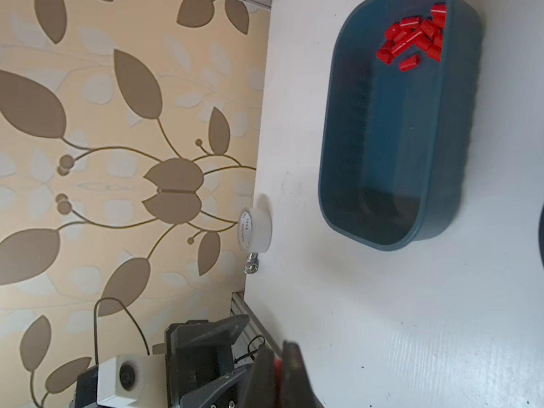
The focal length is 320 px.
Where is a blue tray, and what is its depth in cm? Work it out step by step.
Position in the image: (398, 118)
Edge pixels: (327, 100), (471, 118)
Size in the image = √((471 - 327)² + (118 - 100)²) = 145 px
Physical size ≈ 16.4 cm
Depth = focal length × physical size / size in the image = 320 × 16.4 / 145 = 36.2 cm
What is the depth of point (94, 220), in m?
0.712
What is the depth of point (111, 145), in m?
0.708
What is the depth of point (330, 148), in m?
0.407
